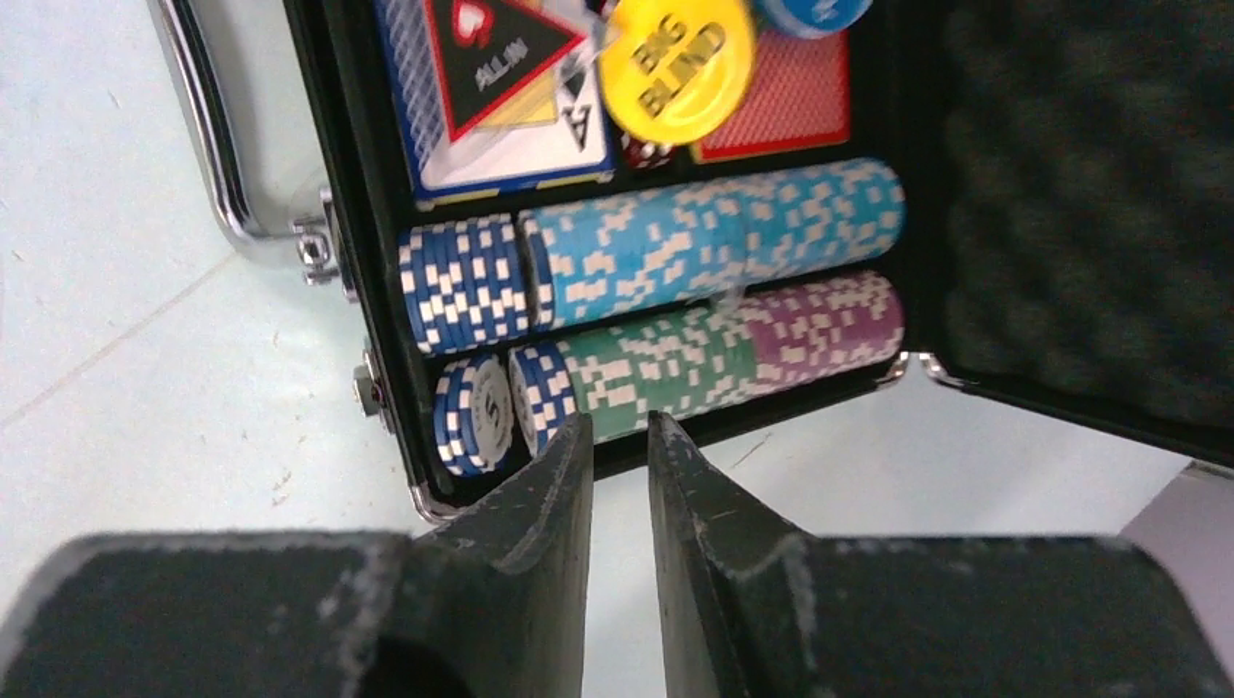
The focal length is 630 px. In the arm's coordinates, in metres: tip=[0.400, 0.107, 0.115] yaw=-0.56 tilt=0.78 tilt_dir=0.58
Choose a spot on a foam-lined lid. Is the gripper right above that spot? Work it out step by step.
Foam-lined lid: pixel (1092, 188)
Spot straight below the gripper: (555, 374)
Error right in the picture ≈ 0.158 m
Error up in the picture ≈ 0.057 m
Picture right, in the arm's axes = (cos(yaw), sin(yaw)) = (cos(-0.56), sin(-0.56)) = (0.847, -0.531)
Picture up, in the arm's axes = (-sin(yaw), cos(yaw)) = (0.531, 0.847)
Move = error right × picture right + error up × picture up = 0.158 × (0.847, -0.531) + 0.057 × (0.531, 0.847) = (0.164, -0.036) m
Target = tip + move = (0.400, 0.107) + (0.164, -0.036) = (0.564, 0.071) m
Distance to move = √(0.164² + (-0.036)²) = 0.168 m
Lined up (within 0.02 m)? 0.168 ≥ 0.02, so no
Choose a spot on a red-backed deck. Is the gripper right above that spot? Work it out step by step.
Red-backed deck: pixel (786, 103)
Spot straight below the gripper: (555, 374)
Error right in the picture ≈ 0.092 m
Error up in the picture ≈ 0.090 m
Picture right, in the arm's axes = (cos(yaw), sin(yaw)) = (cos(-0.56), sin(-0.56)) = (0.847, -0.531)
Picture up, in the arm's axes = (-sin(yaw), cos(yaw)) = (0.531, 0.847)
Move = error right × picture right + error up × picture up = 0.092 × (0.847, -0.531) + 0.090 × (0.531, 0.847) = (0.126, 0.027) m
Target = tip + move = (0.400, 0.107) + (0.126, 0.027) = (0.526, 0.134) m
Distance to move = √(0.126² + 0.027²) = 0.129 m
Lined up (within 0.02 m)? 0.129 ≥ 0.02, so no
